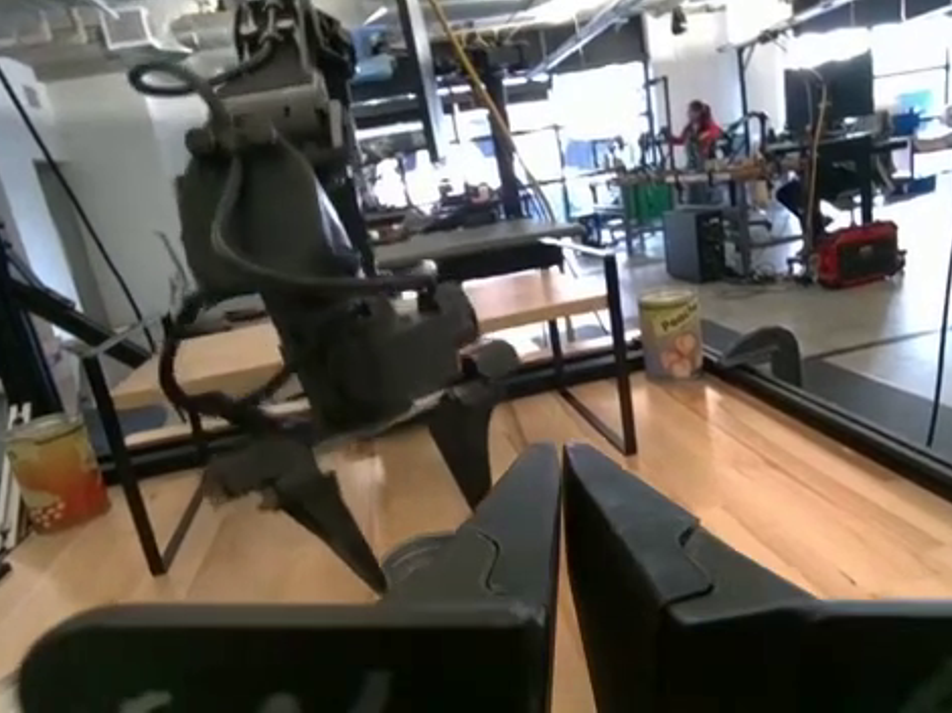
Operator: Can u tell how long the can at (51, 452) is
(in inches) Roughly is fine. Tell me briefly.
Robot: The longest measurement of the can at (51, 452) is around 4 in.
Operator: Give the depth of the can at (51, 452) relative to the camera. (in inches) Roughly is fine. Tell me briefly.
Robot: The can at (51, 452) sits 24 in from the camera.
